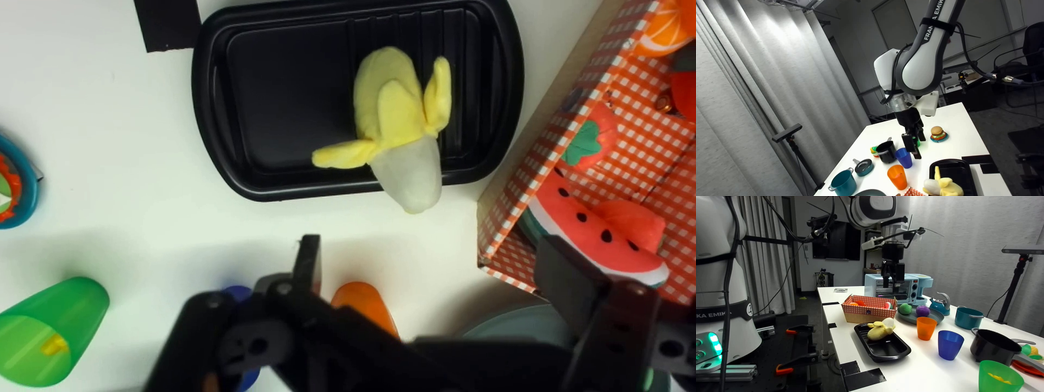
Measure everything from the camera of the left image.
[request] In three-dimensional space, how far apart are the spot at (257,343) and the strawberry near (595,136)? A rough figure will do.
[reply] 282 mm
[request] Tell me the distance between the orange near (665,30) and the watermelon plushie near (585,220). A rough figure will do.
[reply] 140 mm
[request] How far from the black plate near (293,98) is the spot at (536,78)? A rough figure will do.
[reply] 204 mm
